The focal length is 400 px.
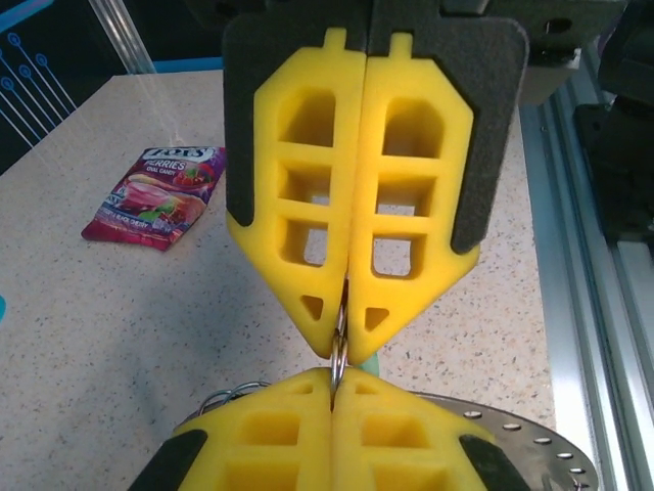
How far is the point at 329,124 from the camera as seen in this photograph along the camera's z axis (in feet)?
0.27

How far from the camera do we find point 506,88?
6.7 cm

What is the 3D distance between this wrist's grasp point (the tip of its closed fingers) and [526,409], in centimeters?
22.2

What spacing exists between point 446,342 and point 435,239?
0.24 m

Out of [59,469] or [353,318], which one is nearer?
[353,318]

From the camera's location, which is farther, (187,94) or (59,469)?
(187,94)

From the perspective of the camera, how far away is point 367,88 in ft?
0.23

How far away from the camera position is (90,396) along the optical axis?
318 mm

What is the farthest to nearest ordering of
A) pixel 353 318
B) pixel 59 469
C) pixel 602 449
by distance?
pixel 59 469, pixel 602 449, pixel 353 318

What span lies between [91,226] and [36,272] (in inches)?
2.98

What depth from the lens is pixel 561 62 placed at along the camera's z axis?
0.323 feet

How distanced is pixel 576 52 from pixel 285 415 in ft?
0.35

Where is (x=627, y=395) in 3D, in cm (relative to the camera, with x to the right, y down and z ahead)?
(19.6, 9.8, 25.6)

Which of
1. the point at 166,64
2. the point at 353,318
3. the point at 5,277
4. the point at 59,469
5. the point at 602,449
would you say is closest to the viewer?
the point at 353,318

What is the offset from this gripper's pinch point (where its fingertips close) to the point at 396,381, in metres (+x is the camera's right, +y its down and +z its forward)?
(0.049, 0.063, 0.192)

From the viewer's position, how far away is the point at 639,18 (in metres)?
0.29

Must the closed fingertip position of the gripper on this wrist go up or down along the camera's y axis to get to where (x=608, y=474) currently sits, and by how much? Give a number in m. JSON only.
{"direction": "down", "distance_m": 0.100}

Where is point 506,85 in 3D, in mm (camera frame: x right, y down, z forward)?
(31, -27, 67)

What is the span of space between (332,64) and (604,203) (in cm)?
37.0

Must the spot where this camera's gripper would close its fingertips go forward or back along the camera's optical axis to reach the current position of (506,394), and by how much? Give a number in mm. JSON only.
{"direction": "forward", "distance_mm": 173}

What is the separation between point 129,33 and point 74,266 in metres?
0.53

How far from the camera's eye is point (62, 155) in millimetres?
584

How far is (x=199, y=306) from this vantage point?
35.9 centimetres

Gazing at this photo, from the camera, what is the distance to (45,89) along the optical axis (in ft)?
2.06

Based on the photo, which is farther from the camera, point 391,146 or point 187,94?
point 187,94

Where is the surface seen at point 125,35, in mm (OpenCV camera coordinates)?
(-377, -391, 735)

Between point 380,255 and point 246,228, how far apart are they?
0.29 m
